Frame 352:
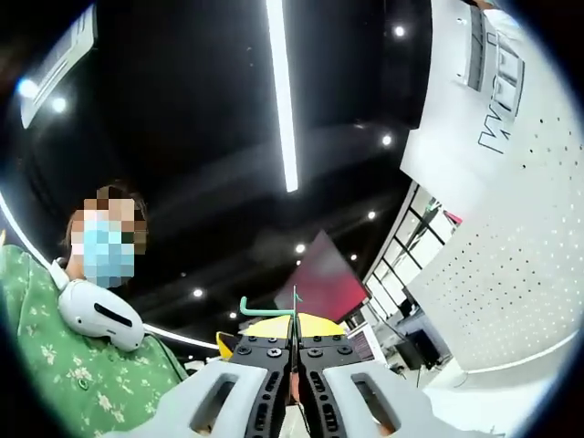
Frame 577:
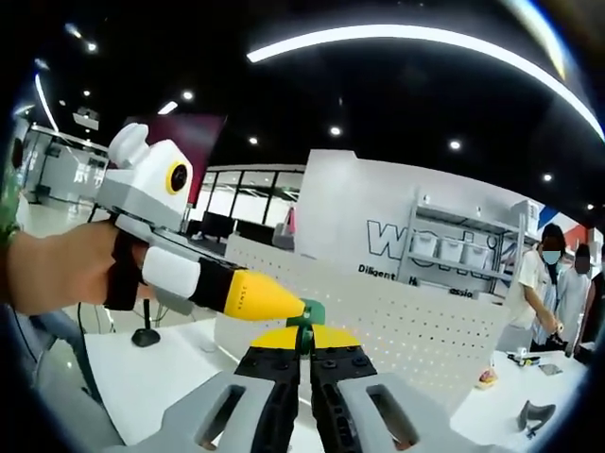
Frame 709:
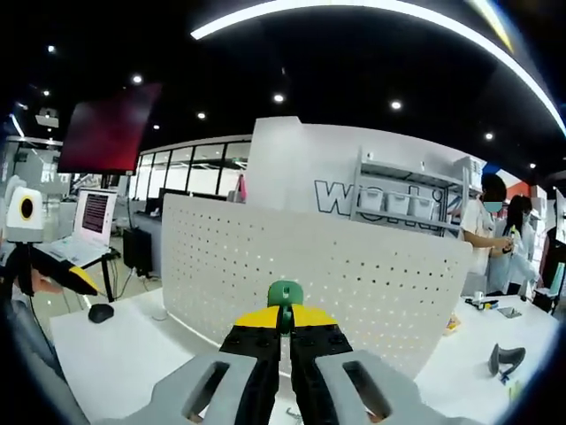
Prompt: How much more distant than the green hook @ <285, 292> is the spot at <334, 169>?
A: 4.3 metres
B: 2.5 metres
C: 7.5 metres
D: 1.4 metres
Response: B

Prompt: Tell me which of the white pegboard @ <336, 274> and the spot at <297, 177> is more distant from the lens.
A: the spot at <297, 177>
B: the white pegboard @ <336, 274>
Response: A

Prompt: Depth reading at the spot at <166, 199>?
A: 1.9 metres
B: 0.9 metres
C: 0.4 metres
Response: C

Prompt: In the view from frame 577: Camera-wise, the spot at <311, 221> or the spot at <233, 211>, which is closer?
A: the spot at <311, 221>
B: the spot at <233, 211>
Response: A

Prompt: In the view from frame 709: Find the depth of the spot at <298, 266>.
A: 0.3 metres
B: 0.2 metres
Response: A

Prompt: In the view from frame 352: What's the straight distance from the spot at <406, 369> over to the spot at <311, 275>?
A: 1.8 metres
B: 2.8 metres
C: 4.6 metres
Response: B

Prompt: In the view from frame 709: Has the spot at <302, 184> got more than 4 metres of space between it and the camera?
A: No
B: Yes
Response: A

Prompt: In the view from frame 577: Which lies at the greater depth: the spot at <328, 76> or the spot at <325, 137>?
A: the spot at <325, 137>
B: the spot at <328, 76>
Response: A

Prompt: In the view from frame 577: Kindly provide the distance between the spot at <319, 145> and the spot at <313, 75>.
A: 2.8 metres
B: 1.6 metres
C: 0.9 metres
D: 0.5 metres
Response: B

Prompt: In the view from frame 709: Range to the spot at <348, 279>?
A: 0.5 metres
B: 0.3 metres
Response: B

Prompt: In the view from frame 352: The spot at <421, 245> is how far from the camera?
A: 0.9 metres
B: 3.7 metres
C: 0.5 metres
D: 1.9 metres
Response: B

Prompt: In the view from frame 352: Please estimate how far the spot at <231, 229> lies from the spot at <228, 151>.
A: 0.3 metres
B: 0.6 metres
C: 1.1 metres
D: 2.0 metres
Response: C

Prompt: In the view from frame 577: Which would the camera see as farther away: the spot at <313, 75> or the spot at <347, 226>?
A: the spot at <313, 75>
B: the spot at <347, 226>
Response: B

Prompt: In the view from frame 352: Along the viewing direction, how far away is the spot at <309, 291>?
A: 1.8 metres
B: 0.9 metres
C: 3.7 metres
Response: B

